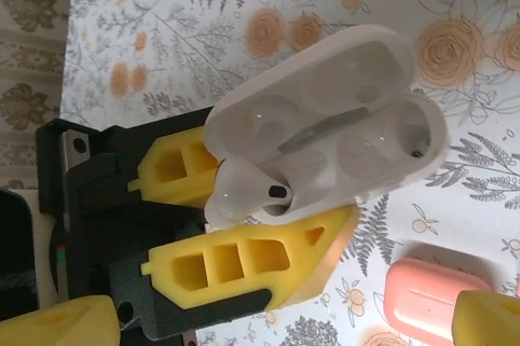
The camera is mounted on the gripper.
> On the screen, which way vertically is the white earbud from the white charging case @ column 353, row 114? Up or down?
down
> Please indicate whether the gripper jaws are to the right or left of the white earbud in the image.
right
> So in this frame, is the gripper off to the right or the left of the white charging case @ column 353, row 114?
left
